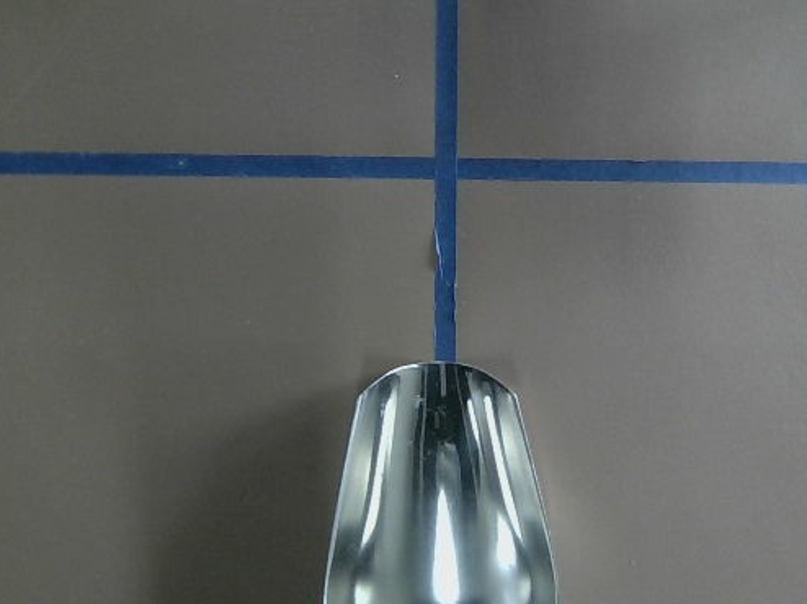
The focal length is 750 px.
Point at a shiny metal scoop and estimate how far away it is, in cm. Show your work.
Position in the image: (440, 596)
Opposite edges: (332, 543), (548, 543)
Apparent span = 548 - 332 = 216 px
Physical span ≈ 9.2 cm
Distance = focal length × physical span / apparent span = 750 × 9.2 / 216 = 31.9 cm
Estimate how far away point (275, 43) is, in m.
0.337
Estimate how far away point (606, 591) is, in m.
0.355
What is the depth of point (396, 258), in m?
0.344
